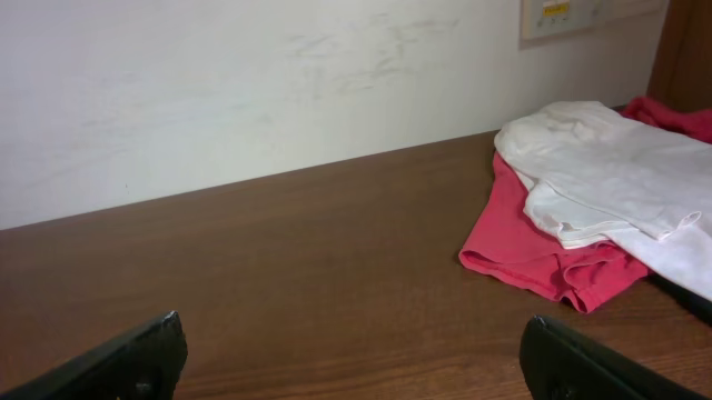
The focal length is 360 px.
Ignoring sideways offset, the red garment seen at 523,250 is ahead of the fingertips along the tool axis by 22.5 cm.
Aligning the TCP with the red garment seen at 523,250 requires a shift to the right.
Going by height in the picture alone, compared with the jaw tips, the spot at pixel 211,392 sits lower.
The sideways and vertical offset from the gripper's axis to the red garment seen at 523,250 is 16.3 cm right and 11.9 cm down.
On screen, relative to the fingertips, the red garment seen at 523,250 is higher.
